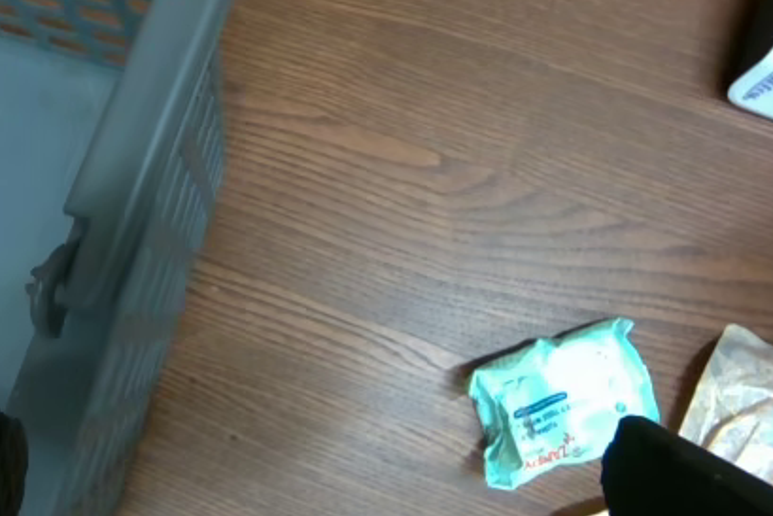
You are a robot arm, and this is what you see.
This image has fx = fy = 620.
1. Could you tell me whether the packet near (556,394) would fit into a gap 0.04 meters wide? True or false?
False.
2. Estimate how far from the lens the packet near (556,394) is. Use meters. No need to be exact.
Roughly 0.37 meters.
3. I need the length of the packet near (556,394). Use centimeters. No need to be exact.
Roughly 10 centimeters.
